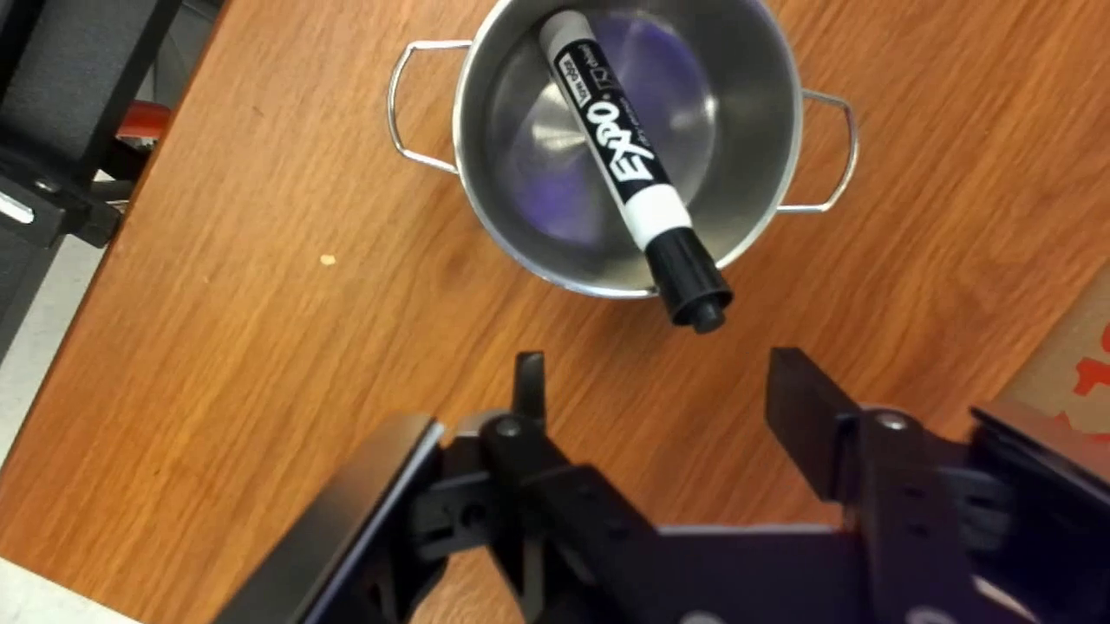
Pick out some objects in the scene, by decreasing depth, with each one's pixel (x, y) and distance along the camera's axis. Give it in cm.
1. brown cardboard box: [1067, 379]; 24.0 cm
2. silver metal pot: [714, 86]; 21.4 cm
3. black Expo marker: [693, 291]; 15.8 cm

